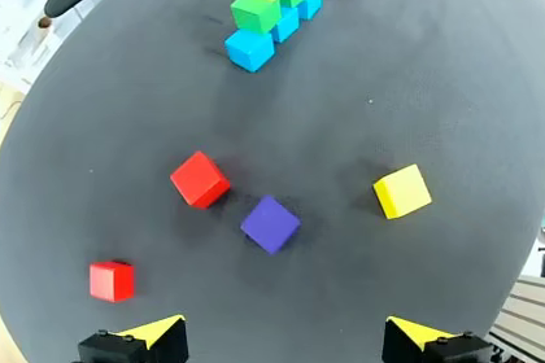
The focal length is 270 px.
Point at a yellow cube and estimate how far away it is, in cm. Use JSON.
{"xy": [402, 192], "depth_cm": 17.6}
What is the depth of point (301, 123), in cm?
21.5
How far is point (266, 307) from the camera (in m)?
0.210
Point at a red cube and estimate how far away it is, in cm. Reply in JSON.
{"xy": [197, 179], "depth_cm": 19.0}
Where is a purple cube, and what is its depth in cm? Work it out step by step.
Location: (269, 224)
Edges: (255, 242), (284, 207)
Size in pixels = sqrt((284 - 255)^2 + (242 - 207)^2) = 45 px
Real size ≈ 3.1 cm
Distance from the camera = focal length * real size / size in pixels = 270 * 3.1 / 45 = 18.6 cm
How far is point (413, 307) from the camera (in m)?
0.199
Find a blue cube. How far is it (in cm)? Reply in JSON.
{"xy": [249, 49], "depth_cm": 19.3}
